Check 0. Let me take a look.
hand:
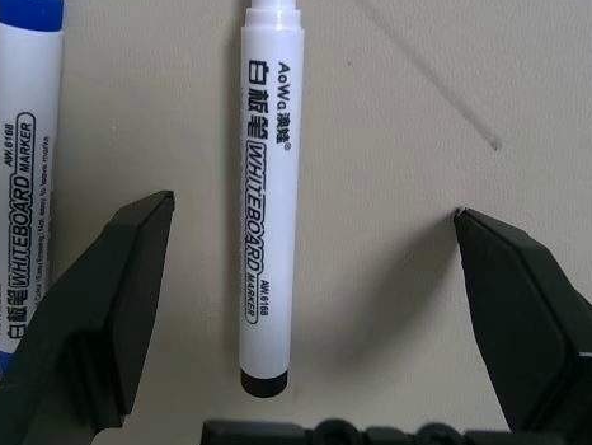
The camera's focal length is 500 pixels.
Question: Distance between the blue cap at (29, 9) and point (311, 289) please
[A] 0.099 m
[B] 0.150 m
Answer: A

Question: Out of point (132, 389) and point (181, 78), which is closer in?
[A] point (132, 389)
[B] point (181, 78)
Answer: A

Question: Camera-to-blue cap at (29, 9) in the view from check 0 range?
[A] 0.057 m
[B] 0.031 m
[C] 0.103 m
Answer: C

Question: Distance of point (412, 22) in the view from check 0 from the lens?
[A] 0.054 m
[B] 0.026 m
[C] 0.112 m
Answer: C

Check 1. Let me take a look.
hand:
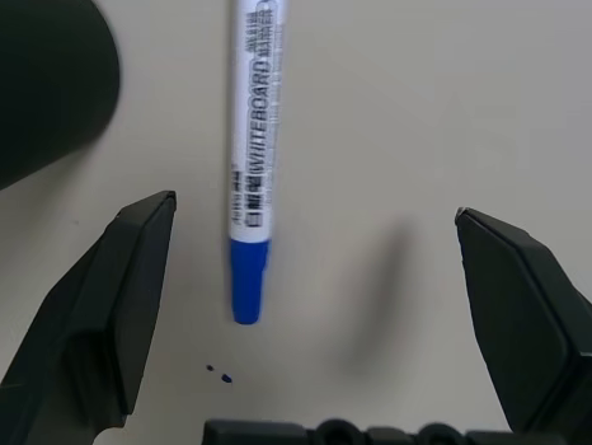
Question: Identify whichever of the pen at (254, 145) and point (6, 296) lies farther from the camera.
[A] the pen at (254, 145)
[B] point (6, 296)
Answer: B

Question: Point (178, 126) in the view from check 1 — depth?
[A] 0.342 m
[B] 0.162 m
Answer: B

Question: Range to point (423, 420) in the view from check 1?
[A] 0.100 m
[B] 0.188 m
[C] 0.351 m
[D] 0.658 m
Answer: B

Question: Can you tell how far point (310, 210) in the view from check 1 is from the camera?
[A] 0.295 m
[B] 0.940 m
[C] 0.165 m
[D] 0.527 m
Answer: C

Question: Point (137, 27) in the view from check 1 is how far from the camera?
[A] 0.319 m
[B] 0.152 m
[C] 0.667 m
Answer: B

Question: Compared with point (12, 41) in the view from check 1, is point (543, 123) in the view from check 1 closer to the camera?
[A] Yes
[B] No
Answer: B

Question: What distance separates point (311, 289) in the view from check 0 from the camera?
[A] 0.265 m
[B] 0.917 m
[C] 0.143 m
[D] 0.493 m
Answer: C

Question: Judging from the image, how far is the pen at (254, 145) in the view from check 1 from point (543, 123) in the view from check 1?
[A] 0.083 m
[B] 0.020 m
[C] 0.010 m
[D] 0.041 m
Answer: A

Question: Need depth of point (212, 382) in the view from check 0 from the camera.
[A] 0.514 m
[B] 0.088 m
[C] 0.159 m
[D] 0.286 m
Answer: C

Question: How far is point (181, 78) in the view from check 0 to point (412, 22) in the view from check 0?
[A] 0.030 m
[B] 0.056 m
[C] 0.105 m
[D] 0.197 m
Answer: B

